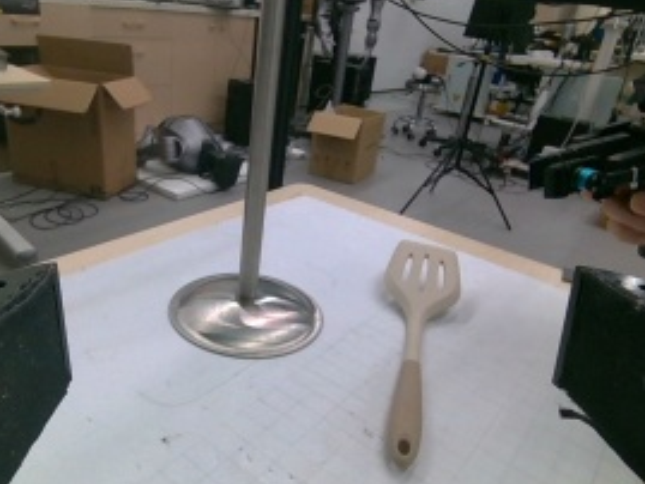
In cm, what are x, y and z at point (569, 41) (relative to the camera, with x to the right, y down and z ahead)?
(174.8, -143.2, 399.9)

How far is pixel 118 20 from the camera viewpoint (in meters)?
2.659

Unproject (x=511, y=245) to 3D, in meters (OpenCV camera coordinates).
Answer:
(0.875, 0.020, 2.559)

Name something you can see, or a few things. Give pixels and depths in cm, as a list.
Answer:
- open cardboard box (80,116): 217.2 cm

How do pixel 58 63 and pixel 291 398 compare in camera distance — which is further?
pixel 58 63

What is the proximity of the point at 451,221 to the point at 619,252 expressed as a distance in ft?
2.568

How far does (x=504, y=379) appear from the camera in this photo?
474 millimetres

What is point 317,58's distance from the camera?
3763 millimetres

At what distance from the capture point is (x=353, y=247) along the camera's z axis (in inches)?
27.08

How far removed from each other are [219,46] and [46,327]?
3.549m

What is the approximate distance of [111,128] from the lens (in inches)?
88.87

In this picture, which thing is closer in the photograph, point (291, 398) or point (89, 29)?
point (291, 398)

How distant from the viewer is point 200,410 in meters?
0.373

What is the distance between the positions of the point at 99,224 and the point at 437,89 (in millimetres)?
3249

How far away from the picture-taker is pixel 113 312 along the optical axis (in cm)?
46.9

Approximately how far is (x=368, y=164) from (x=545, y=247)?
3.526 feet

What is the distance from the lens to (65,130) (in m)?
2.211
